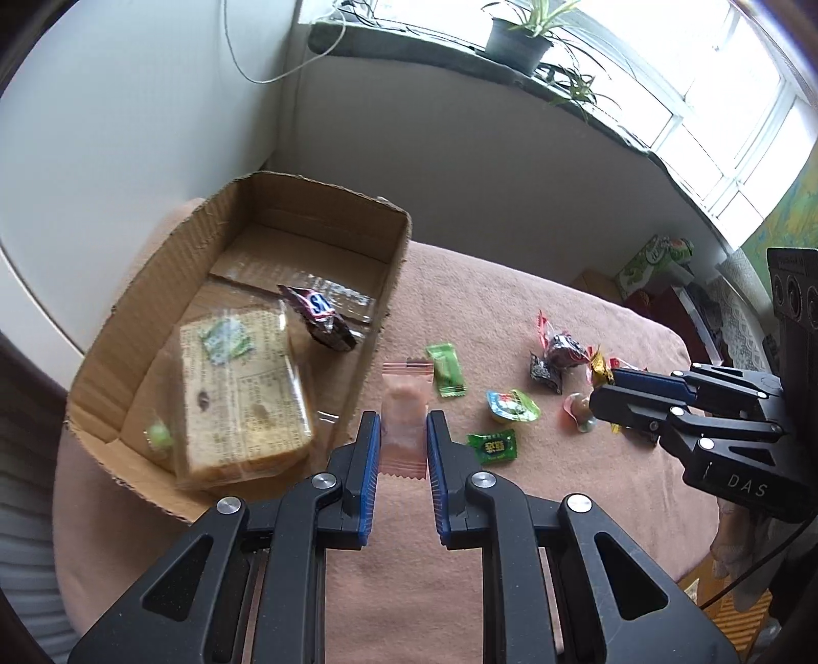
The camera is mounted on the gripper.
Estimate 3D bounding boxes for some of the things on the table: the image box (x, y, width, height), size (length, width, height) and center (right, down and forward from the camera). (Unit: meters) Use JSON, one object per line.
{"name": "black candy wrapper", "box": [279, 284, 78, 68], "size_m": [0.053, 0.028, 0.064], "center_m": [-0.061, 0.003, 0.201]}

